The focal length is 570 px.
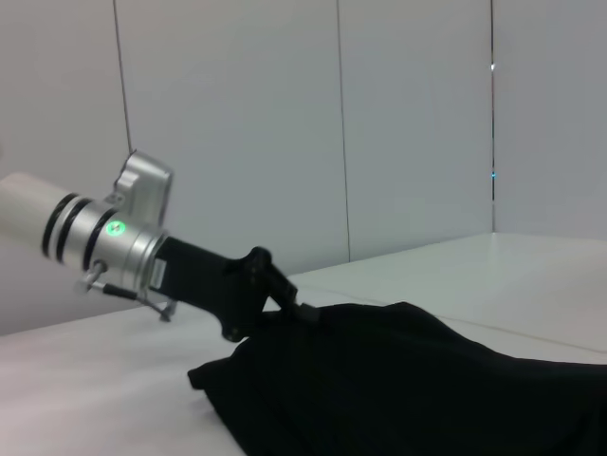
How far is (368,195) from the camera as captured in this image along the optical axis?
1121mm

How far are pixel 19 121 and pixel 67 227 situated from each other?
0.376m

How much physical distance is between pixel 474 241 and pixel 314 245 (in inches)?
14.68

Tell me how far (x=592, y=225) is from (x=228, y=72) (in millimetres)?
755

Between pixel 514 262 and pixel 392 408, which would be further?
pixel 514 262

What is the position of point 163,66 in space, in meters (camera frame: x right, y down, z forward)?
(-0.222, -0.249, 0.881)

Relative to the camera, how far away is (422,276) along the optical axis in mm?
912

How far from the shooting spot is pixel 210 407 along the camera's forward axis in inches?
18.64

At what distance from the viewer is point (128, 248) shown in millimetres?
494

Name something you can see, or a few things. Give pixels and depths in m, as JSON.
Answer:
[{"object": "shirt", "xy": [427, 379], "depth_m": 0.461}]

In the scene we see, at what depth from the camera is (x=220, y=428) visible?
43.2 centimetres

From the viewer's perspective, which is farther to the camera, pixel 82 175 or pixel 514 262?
pixel 514 262

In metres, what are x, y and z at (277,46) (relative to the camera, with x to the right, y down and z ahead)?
(-0.055, -0.312, 0.983)

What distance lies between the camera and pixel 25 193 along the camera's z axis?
19.29 inches

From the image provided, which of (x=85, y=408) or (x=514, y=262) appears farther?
(x=514, y=262)

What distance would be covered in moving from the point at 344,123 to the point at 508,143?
410 millimetres

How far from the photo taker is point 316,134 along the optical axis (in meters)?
1.042

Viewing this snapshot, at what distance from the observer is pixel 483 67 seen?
4.113ft
